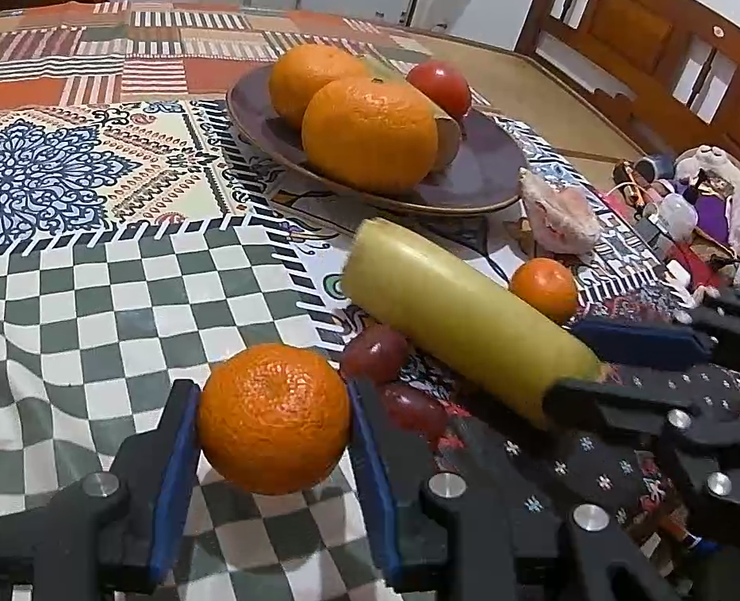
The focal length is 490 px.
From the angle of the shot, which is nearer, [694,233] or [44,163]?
[44,163]

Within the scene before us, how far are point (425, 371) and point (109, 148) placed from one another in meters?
0.21

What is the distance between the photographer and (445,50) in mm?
1314

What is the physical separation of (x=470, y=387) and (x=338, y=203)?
121mm

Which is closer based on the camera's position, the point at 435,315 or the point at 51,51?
the point at 435,315

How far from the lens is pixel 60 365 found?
0.467 ft

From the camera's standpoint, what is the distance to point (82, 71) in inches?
26.21

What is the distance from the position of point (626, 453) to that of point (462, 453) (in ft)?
0.27

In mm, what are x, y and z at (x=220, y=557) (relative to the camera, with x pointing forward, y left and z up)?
(116, 38, -72)

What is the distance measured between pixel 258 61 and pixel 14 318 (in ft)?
2.79

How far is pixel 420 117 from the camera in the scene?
0.718ft

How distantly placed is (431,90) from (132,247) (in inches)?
8.79

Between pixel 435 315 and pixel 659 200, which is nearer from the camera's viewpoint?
pixel 435 315

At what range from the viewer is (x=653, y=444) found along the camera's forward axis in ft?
0.42

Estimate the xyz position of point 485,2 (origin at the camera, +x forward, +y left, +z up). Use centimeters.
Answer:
(178.0, -55.7, 124.9)

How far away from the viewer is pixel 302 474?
0.339 ft

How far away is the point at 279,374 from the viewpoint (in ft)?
0.35

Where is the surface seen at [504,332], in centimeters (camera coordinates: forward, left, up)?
(16.7, -4.7, -1.1)

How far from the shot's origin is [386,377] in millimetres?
170

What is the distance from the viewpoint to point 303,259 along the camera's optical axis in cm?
21.5

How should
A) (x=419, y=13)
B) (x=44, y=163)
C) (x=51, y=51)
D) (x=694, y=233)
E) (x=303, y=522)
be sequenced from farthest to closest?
(x=419, y=13)
(x=694, y=233)
(x=51, y=51)
(x=44, y=163)
(x=303, y=522)

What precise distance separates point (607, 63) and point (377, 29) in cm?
76.9

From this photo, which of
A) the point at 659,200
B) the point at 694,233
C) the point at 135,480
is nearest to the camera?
the point at 135,480
